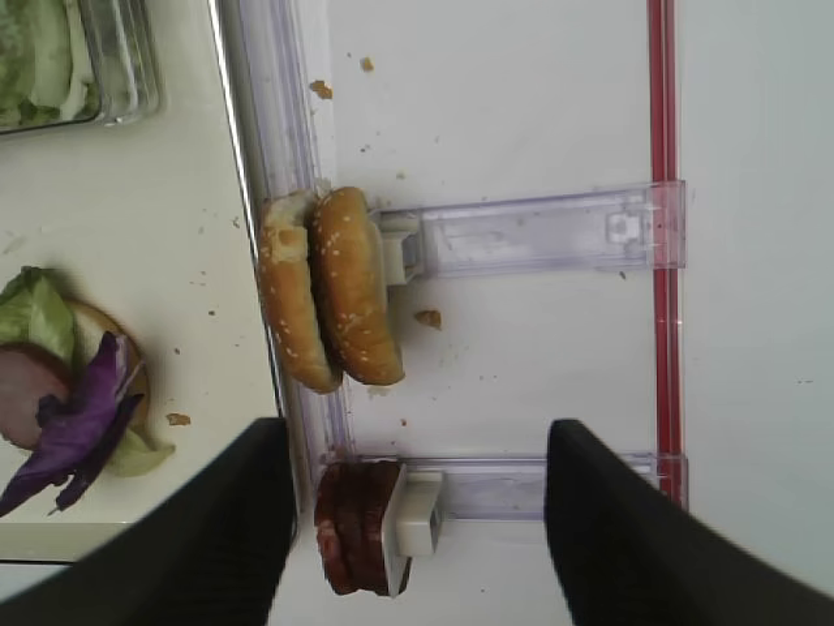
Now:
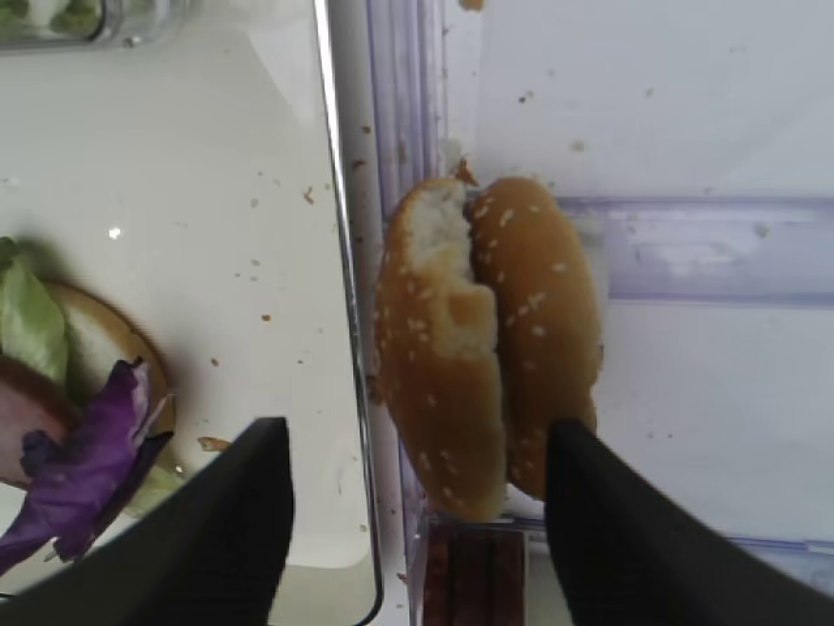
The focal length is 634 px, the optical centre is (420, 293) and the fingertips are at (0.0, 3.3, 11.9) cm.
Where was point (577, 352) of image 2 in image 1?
[359, 263]
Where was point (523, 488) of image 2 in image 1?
[352, 372]
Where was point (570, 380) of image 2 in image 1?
[355, 282]
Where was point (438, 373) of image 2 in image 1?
[274, 273]
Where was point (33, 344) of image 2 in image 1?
[50, 333]
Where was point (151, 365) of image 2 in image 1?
[131, 349]
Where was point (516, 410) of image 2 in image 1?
[330, 304]
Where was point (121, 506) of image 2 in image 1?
[105, 459]
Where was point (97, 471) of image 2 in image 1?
[88, 419]
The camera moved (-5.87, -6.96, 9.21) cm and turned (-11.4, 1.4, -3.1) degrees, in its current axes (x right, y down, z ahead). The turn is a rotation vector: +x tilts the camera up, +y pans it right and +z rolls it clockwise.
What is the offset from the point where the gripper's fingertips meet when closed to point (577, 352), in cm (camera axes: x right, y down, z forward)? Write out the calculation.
Same point in image 1: (359, 263)
Lens distortion: small
Corrected for the turn = (359, 263) rotated by (11.4, -1.4, 3.1) degrees = (346, 130)
Shift in x = 346 − 577 = -231 px
Pixels from centre = 346 − 420 = -74 px
Depth = (focal length × move right − pixels from centre × move ahead) / shift = (634 × (-5.87) − (-74) × 9.21) / (-231) = (-3721.58 − (-681.54)) / (-231) = -3040.04 / (-231) = 13.2 cm
Right of the camera = (x − centre x) × depth / focal length = (577 − 420) × 13.2 / 634 = 3.3 cm
Down from the camera = (y − centre y) × depth / focal length = (352 − 293) × 13.2 / 634 = 1.2 cm
From the fingertips = (right, down, depth) − fingertips = (3.3, 1.2, 13.2) − (0.0, 3.3, 11.9) = (3.3, -2.1, 1.3) cm
Between the fingers? no
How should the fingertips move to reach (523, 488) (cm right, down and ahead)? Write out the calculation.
Same point in image 1: (352, 372)
Lens distortion: small
Corrected for the turn = (352, 372) rotated by (11.4, -1.4, 3.1) degrees = (336, 241)
Shift in y = 241 − 488 = -247 px
Pixels from centre = 241 − 293 = -52 px
Depth = (focal length × move down − pixels from centre × move ahead) / shift = (634 × (-6.96) − (-52) × 9.21) / (-247) = (-4412.64 − (-478.92)) / (-247) = -3933.72 / (-247) = 15.9 cm
Right of the camera = (x − centre x) × depth / focal length = (523 − 420) × 15.9 / 634 = 2.6 cm
Down from the camera = (y − centre y) × depth / focal length = (488 − 293) × 15.9 / 634 = 4.9 cm
From the fingertips = (right, down, depth) − fingertips = (2.6, 4.9, 15.9) − (0.0, 3.3, 11.9) = (2.6, 1.6, 4.0) cm
Between the fingers? no
